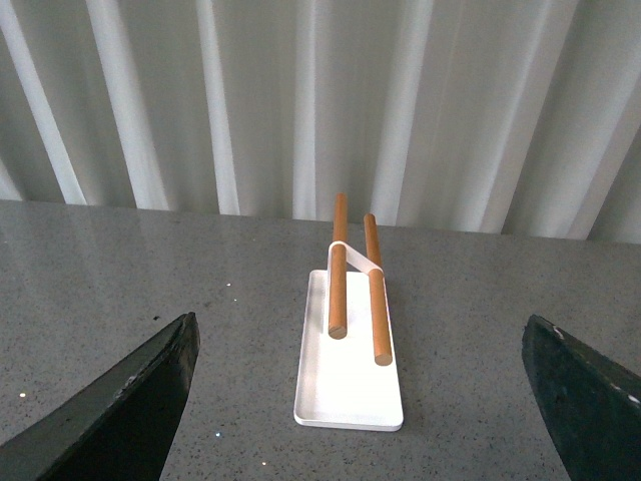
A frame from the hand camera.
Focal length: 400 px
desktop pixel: (151,282)
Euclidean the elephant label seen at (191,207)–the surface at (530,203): no elephant label in this image
